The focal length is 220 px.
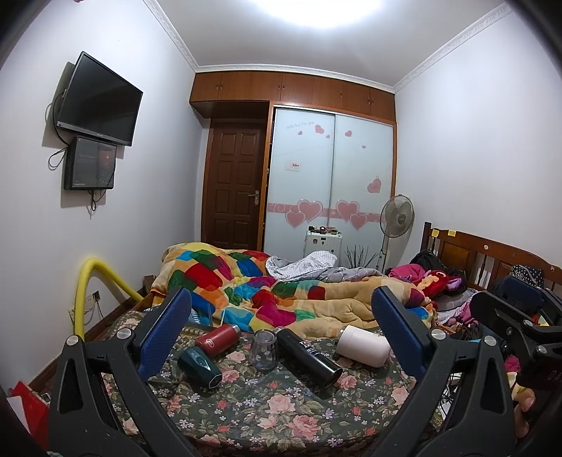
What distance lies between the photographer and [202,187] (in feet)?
9.683

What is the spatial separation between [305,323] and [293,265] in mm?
582

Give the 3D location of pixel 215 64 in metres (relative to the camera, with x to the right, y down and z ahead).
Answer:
(-0.824, -2.010, 2.036)

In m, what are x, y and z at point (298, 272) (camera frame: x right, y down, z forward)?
(0.101, 0.269, 1.247)

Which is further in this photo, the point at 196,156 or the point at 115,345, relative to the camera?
the point at 196,156

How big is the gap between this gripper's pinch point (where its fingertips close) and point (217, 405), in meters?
0.395

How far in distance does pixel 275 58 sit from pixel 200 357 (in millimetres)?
2679

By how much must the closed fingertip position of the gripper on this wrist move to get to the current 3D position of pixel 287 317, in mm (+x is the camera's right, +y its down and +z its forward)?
(25, 332, 690)

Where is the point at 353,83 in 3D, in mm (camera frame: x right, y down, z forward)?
(900, -1789, 2160)

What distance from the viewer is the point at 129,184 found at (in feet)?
4.509

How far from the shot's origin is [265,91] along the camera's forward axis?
217.1 centimetres

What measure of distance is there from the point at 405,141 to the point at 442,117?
736 mm

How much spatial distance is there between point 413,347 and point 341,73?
287.5cm

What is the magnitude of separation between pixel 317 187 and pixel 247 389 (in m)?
2.217

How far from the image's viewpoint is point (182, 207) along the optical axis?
2.519 m

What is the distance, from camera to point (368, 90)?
217.9 cm

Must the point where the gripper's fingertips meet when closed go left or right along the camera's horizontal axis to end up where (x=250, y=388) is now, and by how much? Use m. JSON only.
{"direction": "left", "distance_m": 0.068}

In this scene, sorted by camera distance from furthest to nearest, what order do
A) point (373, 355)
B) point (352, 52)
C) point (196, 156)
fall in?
point (196, 156)
point (352, 52)
point (373, 355)

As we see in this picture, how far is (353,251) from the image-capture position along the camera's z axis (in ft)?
7.947

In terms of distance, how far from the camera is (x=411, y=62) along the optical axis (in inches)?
57.52

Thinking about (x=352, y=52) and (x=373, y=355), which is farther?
(x=352, y=52)

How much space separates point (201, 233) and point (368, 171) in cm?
244.6

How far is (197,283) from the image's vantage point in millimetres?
867

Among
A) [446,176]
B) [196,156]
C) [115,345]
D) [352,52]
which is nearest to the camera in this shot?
[115,345]

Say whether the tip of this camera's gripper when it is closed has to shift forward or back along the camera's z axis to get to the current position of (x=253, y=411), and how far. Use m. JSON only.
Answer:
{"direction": "forward", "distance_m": 0.178}

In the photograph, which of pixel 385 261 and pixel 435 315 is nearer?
pixel 435 315

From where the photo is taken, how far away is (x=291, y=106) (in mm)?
2220
